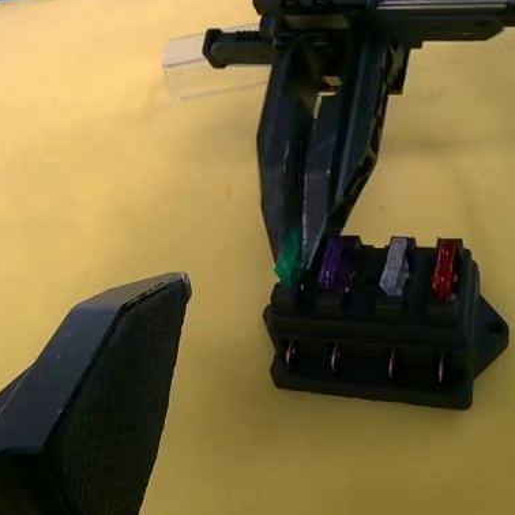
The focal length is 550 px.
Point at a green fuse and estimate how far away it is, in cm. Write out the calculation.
Pixel: (286, 269)
Opposite edges: (285, 285), (290, 229)
Size in pixels = sqrt((290 - 285)^2 + (285 - 229)^2) = 56 px
Real size: about 1.7 cm
Distance = focal length * real size / size in pixels = 550 * 1.7 / 56 = 16.7 cm
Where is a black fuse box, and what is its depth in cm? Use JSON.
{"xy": [417, 345], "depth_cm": 15.2}
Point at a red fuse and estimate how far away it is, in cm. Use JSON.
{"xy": [447, 248], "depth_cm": 15.6}
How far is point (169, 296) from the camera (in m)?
0.093
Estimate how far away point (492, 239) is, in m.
0.202
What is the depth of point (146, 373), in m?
0.081
